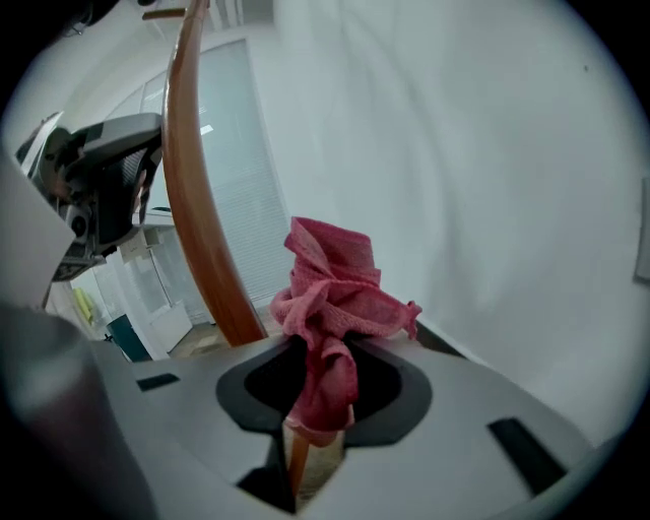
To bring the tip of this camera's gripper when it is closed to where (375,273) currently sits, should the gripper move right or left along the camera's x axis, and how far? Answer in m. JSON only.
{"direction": "right", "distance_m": 0.042}

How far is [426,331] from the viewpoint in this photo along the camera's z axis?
385mm

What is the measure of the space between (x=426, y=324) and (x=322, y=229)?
0.469 meters

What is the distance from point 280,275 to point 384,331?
2.954ft

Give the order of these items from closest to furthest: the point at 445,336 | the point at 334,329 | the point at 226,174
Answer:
the point at 334,329, the point at 445,336, the point at 226,174

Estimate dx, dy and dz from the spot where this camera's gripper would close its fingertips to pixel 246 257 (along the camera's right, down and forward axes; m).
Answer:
(-0.475, -0.060, 0.754)

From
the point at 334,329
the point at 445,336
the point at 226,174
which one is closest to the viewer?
the point at 334,329

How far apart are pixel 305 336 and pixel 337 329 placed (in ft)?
0.069

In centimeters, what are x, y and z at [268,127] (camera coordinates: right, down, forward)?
(-34.4, -77.9, 71.5)

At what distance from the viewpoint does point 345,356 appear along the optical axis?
81 millimetres

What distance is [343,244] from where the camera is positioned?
10.4 centimetres

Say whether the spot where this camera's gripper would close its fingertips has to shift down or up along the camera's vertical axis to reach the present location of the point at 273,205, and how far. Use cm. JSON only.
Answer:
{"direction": "up", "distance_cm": 36.0}

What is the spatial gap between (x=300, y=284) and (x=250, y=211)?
0.875 metres

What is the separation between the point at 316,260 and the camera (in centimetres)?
10.3

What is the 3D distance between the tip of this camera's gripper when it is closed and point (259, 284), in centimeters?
91.5

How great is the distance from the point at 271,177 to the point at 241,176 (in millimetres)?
180

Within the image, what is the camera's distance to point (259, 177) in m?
0.783

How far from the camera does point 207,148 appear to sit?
661 mm

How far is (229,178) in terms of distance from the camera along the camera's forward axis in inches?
29.18

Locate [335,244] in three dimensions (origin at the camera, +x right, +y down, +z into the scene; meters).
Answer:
(0.006, -0.010, 0.104)

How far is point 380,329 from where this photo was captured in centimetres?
9.6

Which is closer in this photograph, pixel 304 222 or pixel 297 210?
pixel 304 222

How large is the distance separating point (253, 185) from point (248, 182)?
0.036 metres

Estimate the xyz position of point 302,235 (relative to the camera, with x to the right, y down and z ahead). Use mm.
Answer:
(-17, -16, 103)

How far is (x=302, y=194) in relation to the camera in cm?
81.6

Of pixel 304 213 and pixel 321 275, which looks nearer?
pixel 321 275
